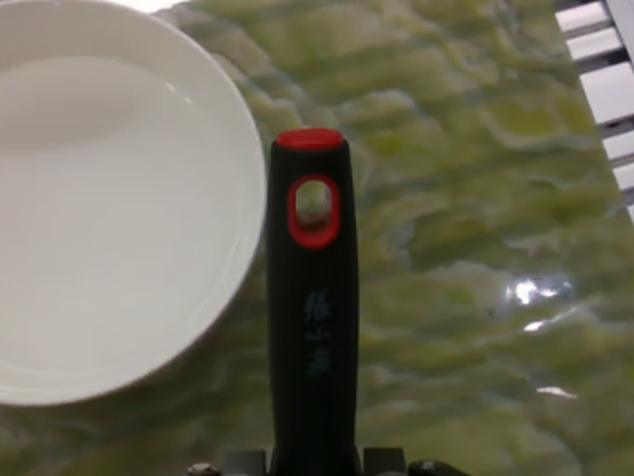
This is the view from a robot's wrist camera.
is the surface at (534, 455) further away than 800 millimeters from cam no
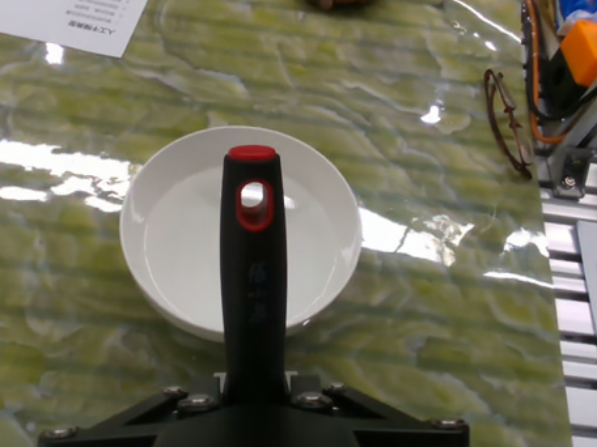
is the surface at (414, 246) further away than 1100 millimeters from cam no
